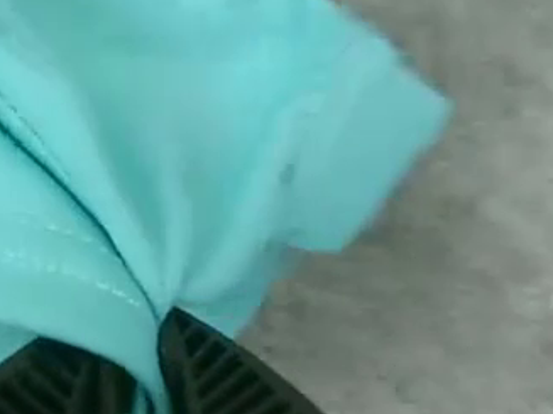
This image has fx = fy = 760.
Query: What's the distance to pixel (376, 318) from the camera position, in cm? No need to be exact. Return JSON.
Result: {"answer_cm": 27}
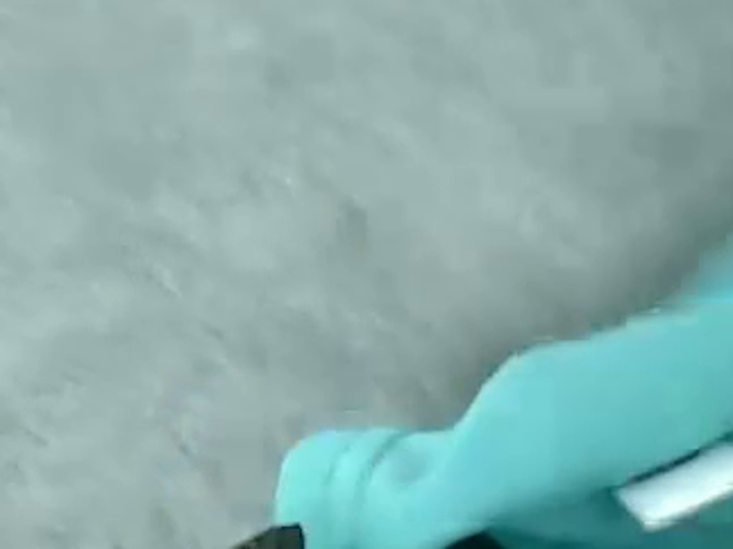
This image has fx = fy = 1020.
Query: What's the distance to pixel (695, 246) from the camera position, in cm? No need to be exact. Return JSON.
Result: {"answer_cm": 21}
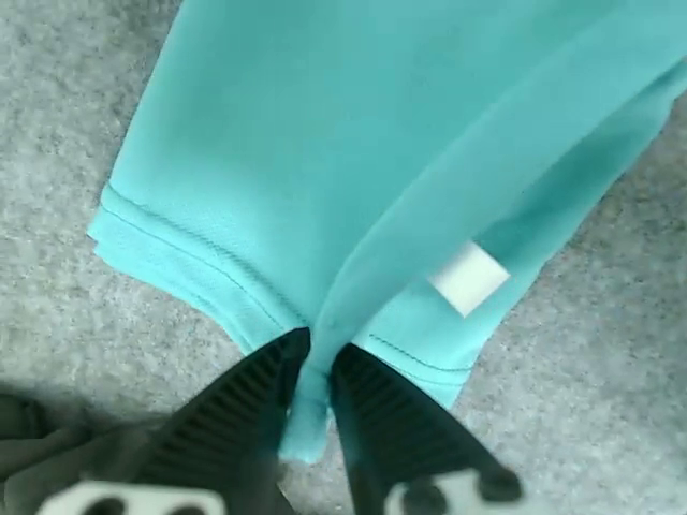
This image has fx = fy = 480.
Query: What's the distance to pixel (45, 278) from the camera position, in cm? No need to be exact. Return JSON.
Result: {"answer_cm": 18}
